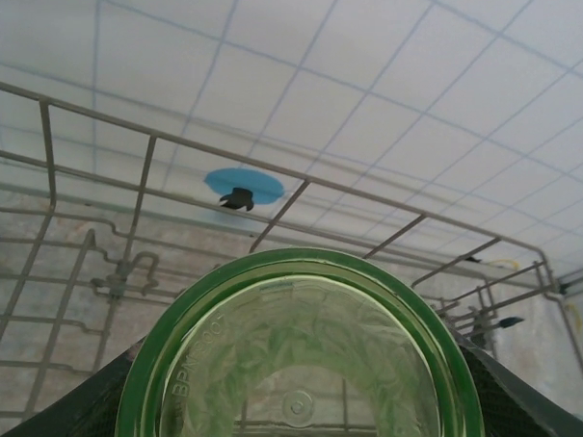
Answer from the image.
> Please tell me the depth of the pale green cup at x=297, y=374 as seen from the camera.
8.6 centimeters.
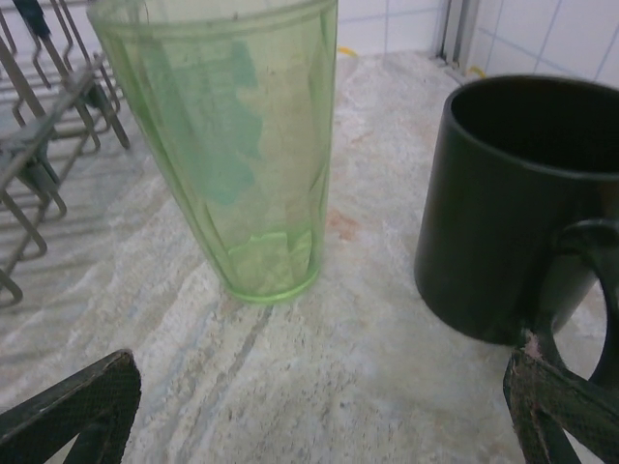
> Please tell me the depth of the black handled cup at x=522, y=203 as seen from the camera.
12.4 centimeters.
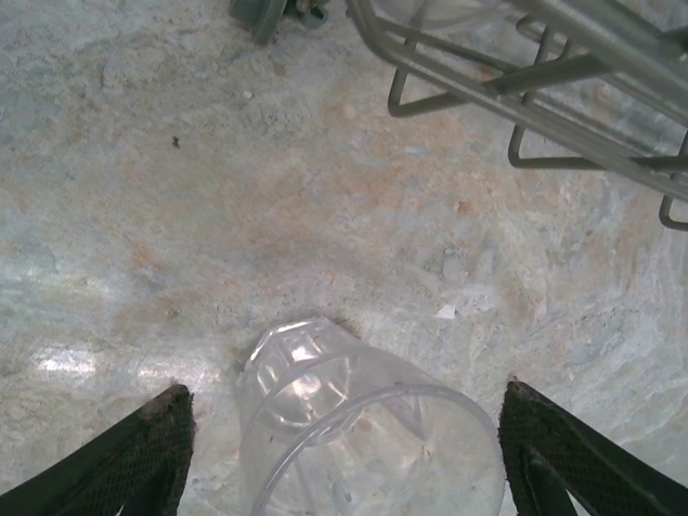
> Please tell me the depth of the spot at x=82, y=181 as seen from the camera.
15.6 centimeters.
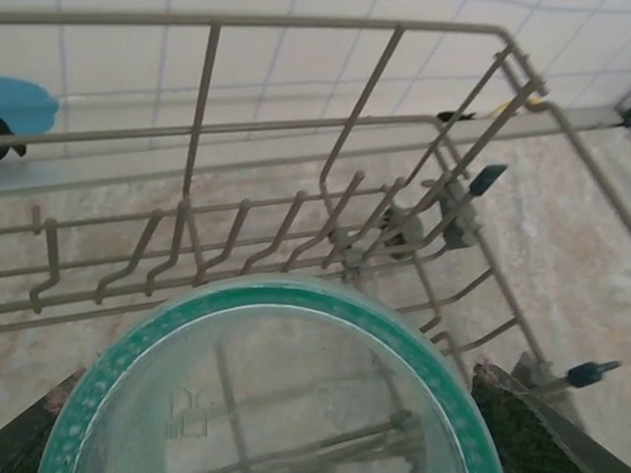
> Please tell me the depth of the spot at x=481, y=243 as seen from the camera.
30.3 centimeters.
